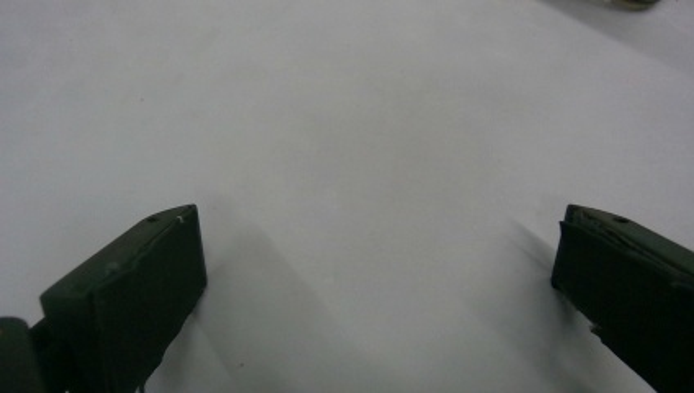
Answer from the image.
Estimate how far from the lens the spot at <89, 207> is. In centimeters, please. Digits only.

10.6

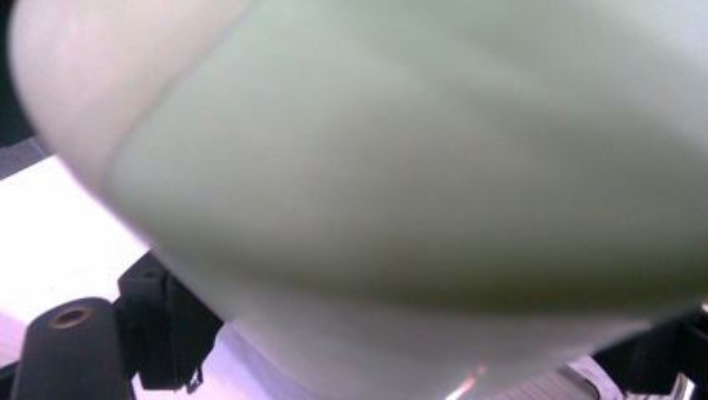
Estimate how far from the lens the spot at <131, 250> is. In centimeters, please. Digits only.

31.8

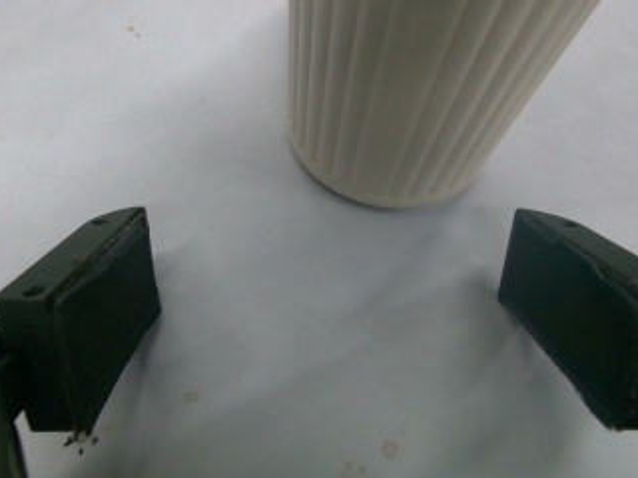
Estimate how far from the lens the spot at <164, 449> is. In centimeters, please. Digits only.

8.7

